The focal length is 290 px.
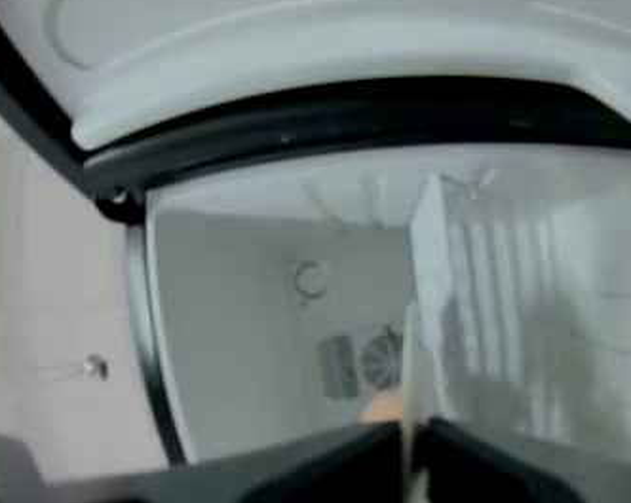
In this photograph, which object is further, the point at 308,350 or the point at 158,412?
the point at 308,350

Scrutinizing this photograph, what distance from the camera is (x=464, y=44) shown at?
86 millimetres

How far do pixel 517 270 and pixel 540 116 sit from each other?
0.280m

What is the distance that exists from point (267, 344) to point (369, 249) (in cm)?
16.9

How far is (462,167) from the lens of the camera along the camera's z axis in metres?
0.170

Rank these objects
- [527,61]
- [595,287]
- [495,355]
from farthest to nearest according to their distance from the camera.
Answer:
[495,355] > [595,287] > [527,61]

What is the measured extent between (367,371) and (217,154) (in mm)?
305

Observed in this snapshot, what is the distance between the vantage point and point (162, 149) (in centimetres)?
13.8

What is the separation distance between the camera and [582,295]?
0.239m

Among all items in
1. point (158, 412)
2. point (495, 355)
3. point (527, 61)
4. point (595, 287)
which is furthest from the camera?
point (495, 355)

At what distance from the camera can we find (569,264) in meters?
0.265

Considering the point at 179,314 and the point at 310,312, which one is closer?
the point at 179,314

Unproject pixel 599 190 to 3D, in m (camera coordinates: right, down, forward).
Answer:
(0.266, -0.070, 0.187)

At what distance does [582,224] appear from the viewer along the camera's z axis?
0.768 ft

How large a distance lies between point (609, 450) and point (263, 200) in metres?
0.451

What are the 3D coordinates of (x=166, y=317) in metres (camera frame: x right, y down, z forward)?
(-0.102, 0.042, 0.192)

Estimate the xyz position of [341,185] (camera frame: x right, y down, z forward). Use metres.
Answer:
(0.016, -0.045, 0.195)

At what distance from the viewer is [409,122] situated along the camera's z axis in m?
0.121

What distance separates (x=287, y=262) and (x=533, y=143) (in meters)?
0.307

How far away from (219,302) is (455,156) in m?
0.214

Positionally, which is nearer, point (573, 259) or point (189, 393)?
point (189, 393)

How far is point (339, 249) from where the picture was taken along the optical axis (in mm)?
370

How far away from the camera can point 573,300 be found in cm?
25.8
